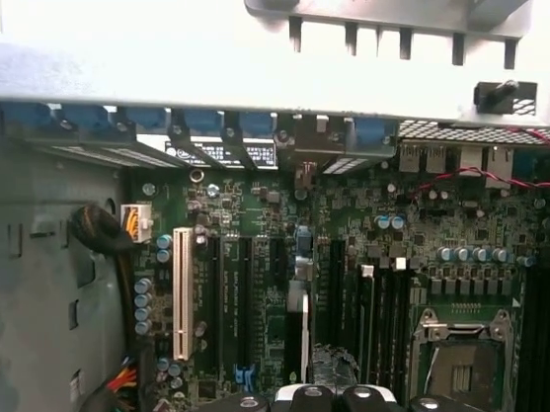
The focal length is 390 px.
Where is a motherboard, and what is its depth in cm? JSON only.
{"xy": [393, 264], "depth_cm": 26.1}
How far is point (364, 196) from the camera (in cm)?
26.8
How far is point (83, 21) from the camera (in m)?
0.265
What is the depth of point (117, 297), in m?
0.253
